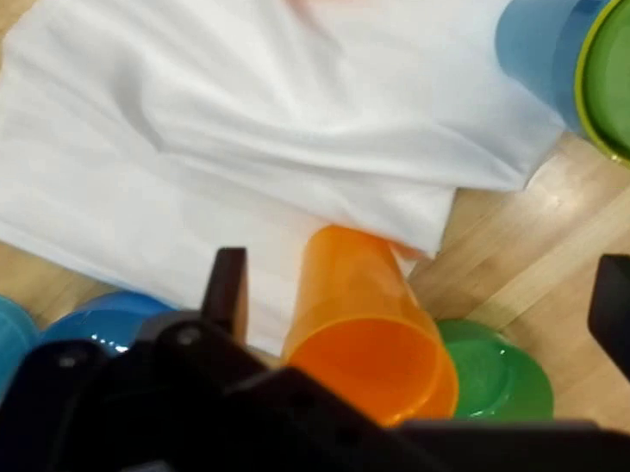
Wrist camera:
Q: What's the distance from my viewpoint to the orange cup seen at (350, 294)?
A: 33.0 cm.
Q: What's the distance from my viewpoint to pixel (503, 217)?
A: 43.7 cm.
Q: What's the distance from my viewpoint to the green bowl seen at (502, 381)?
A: 46.9 cm.
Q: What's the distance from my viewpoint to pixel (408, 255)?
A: 42.8 cm.
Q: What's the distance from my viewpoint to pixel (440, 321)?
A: 46.7 cm.
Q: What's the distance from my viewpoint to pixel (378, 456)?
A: 7.9 cm.
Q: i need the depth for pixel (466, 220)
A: 43.7 cm.
